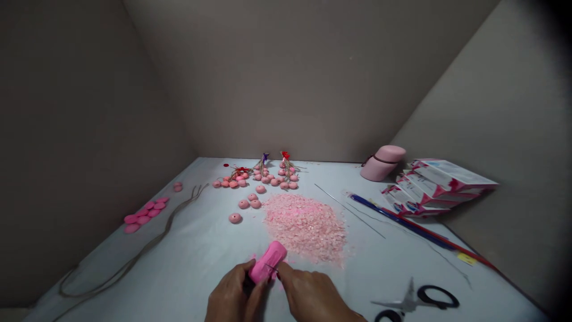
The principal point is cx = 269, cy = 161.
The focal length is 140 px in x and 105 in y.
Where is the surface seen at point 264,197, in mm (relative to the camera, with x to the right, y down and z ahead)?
(-15, 147, 428)

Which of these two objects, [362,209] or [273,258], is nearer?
[273,258]

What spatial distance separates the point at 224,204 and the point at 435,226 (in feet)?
1.829

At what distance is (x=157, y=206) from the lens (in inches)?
15.11

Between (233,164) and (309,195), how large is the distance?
0.344 meters

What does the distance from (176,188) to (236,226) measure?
0.264m

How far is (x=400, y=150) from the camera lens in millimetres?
432

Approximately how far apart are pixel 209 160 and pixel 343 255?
596 millimetres

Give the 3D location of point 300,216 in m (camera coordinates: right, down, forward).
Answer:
(0.076, 0.177, 0.336)

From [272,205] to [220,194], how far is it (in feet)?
0.565

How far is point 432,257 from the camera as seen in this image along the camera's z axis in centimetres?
28.8

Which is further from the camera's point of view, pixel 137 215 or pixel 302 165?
pixel 302 165

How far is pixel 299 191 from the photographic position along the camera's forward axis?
1.471ft

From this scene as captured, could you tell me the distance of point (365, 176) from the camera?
0.515 meters

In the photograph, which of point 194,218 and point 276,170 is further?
point 276,170

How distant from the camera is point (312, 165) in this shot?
59.4 cm

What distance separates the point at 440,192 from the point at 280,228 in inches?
14.45

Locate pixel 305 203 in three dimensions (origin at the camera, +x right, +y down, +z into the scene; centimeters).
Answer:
(10.0, 15.7, 38.6)

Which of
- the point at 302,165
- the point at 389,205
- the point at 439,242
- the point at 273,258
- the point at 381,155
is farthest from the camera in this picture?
the point at 302,165

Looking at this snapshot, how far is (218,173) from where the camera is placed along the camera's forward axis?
53.0 centimetres

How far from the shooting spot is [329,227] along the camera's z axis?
0.326m

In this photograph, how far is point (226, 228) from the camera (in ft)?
1.100

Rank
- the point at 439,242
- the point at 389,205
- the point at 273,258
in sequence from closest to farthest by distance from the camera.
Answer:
the point at 273,258 → the point at 439,242 → the point at 389,205
